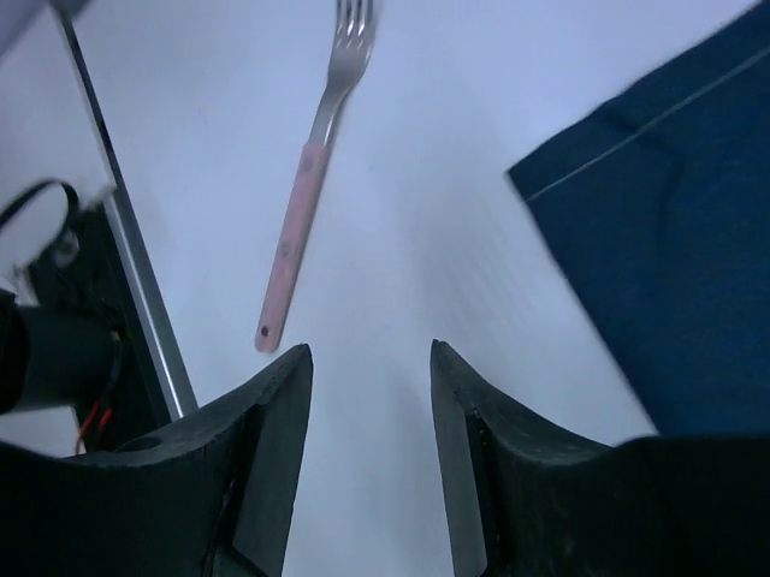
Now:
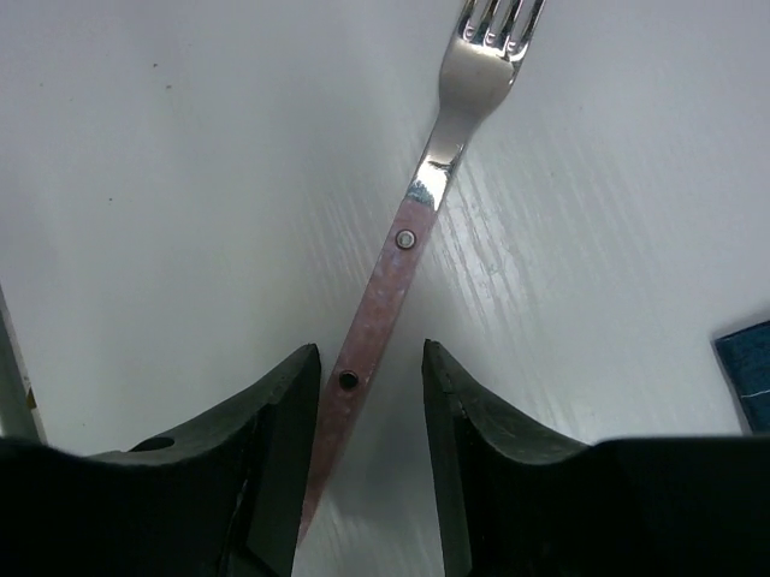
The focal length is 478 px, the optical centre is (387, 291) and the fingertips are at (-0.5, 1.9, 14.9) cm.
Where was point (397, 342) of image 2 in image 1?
[305, 265]
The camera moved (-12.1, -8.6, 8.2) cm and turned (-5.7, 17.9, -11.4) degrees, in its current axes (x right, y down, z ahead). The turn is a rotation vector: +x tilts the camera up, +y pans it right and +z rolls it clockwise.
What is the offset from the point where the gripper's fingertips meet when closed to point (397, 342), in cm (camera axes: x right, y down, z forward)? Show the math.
In image 1: (305, 265)
Lens distortion: small
Corrected for the turn = (305, 265) rotated by (5.7, -17.9, 11.4) degrees = (149, 177)
Parallax in x = 149 - 397 = -248 px
Pixels from centre = 149 - 387 = -238 px
Depth = (focal length * move right - pixels from centre * move ahead) / parallax = (478 * (-12.1) - (-238) * 8.2) / (-248) = (-5783.8 - (-1951.6)) / (-248) = -3832.2 / (-248) = 15.5 cm
Right of the camera = (x - centre x) * depth / focal length = (397 - 387) * 15.5 / 478 = 0.3 cm
Down from the camera = (y - centre y) * depth / focal length = (342 - 291) * 15.5 / 478 = 1.7 cm
Offset = (right, down, depth) - fingertips = (0.3, 1.7, 15.5) - (-0.5, 1.9, 14.9) = (0.8, -0.2, 0.6) cm
Between the fingers? maybe
